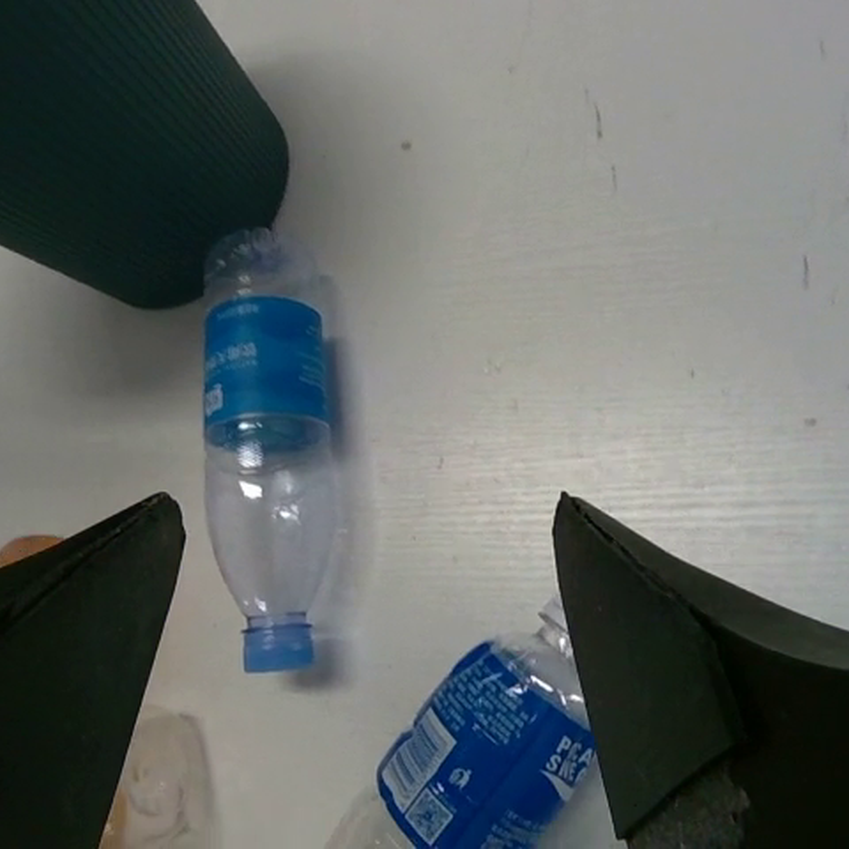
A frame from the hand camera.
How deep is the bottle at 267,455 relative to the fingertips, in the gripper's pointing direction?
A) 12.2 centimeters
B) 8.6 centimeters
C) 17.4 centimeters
A
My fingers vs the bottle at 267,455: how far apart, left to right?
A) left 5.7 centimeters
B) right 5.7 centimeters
A
